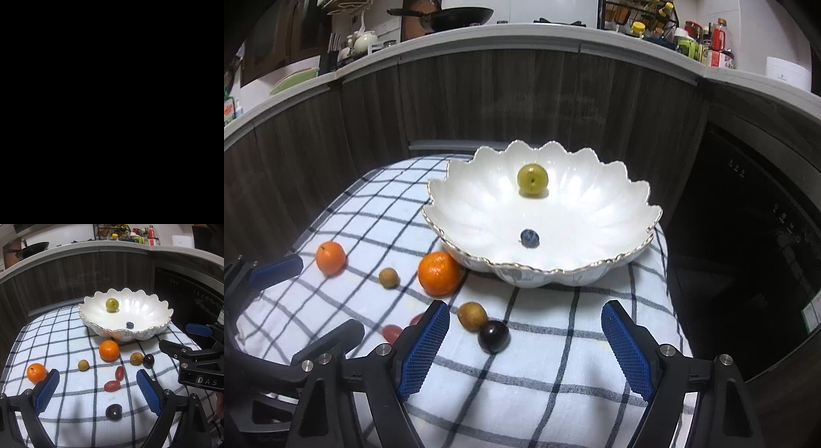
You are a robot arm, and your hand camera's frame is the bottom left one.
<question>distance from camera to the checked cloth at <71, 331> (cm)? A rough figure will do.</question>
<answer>Approximately 33 centimetres.</answer>
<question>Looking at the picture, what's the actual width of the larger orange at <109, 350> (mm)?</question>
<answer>Approximately 43 millimetres.</answer>
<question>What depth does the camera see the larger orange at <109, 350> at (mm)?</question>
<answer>Approximately 213 millimetres.</answer>
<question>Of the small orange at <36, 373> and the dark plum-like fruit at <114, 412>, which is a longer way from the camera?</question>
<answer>The small orange.</answer>
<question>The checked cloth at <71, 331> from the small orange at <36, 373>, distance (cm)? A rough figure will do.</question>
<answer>Approximately 18 centimetres.</answer>
